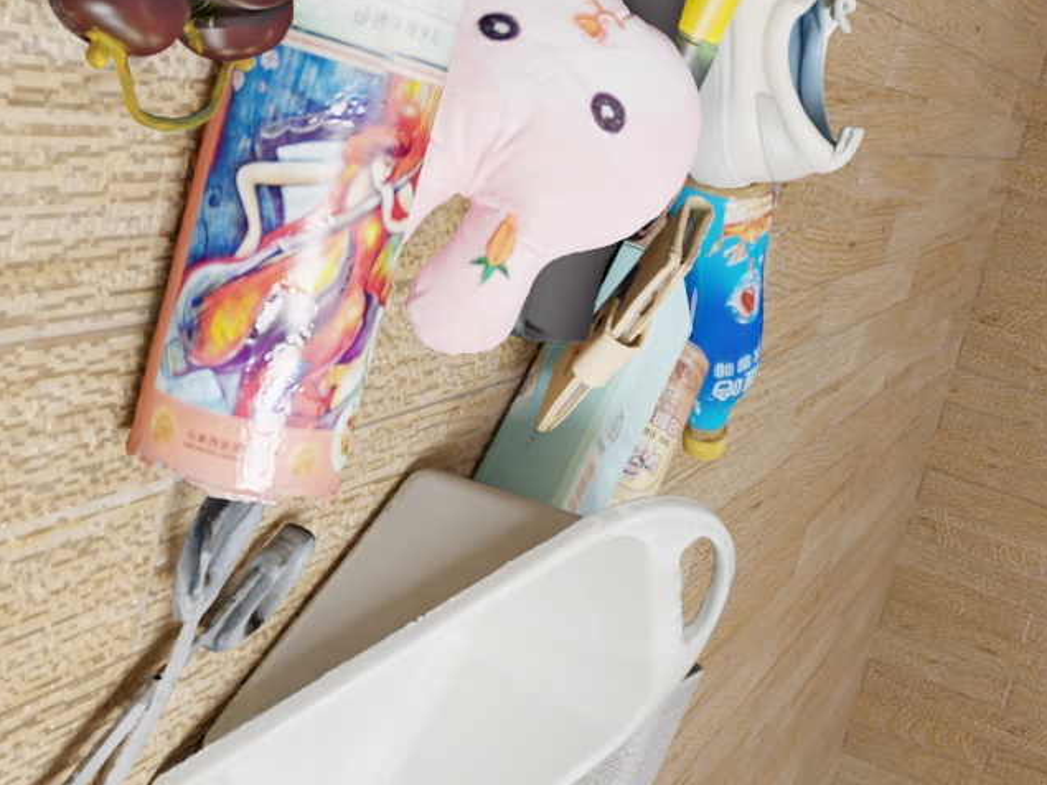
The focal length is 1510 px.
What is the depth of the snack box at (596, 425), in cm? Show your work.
Endpoints: (678, 283), (568, 512)
Actual size ≈ 13.6 cm
Apparent size = √((678 − 568)² + (512 − 283)²) = 254 px
Depth = focal length × actual size / apparent size = 1510 × 13.6 / 254 = 80.9 cm
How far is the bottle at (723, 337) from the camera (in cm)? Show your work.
Endpoints: (723, 190), (718, 457)
Actual size ≈ 16.9 cm
Apparent size = √((723 − 718)² + (457 − 190)²) = 267 px
Depth = focal length × actual size / apparent size = 1510 × 16.9 / 267 = 95.6 cm
